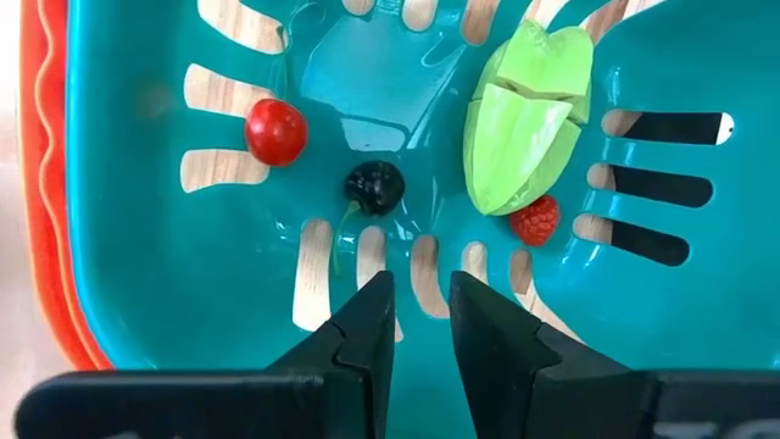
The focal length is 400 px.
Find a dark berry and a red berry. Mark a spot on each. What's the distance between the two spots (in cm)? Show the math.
Dark berry: pixel (374, 187), depth ≈ 16.2 cm
Red berry: pixel (534, 220), depth ≈ 18.1 cm
Difference in the image plane ≈ 7.4 cm
Depth difference = 18.1 - 16.2 = 1.9 cm
Distance = √(difference in the image plane² + depth difference²) = √(7.4² + 1.9²) = 7.6 cm
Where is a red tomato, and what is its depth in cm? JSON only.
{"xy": [274, 129], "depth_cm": 15.0}
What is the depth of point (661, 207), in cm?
18.2
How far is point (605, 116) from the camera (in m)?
0.197
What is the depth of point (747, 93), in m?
0.150
